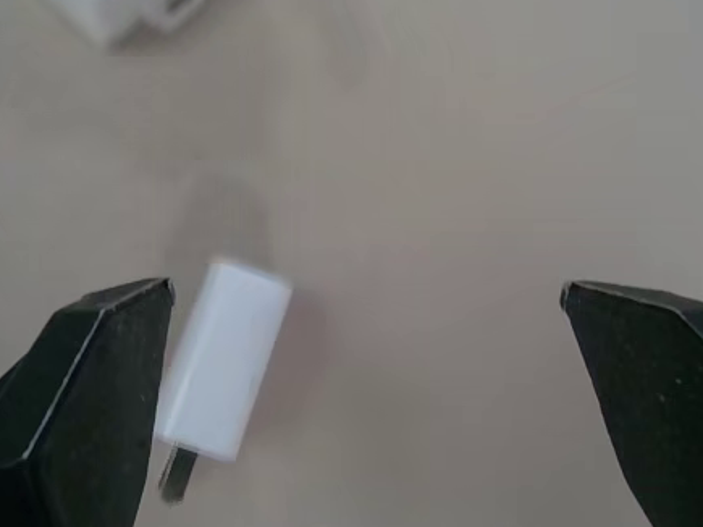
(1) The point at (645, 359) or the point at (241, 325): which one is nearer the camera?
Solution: the point at (645, 359)
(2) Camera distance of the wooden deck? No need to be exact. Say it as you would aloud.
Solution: not in view
